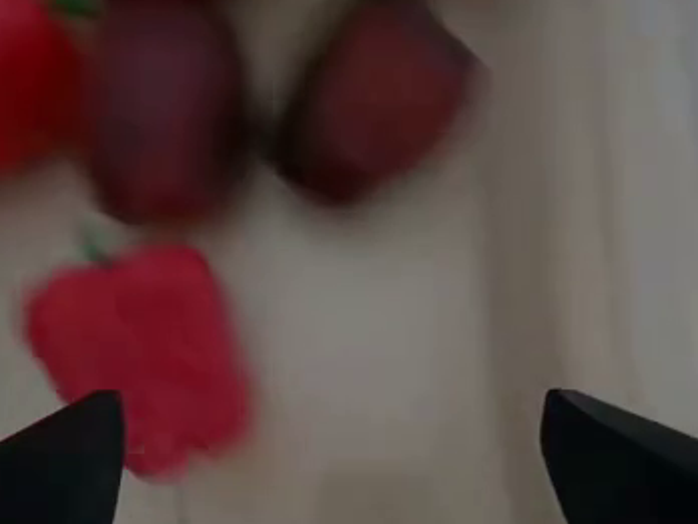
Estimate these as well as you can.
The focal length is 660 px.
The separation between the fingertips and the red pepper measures 3.7 inches.
